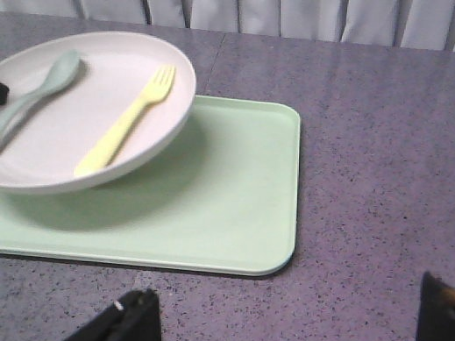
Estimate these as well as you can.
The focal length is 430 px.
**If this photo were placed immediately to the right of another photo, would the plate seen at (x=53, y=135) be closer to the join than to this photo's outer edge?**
yes

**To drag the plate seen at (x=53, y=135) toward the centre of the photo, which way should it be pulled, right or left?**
right

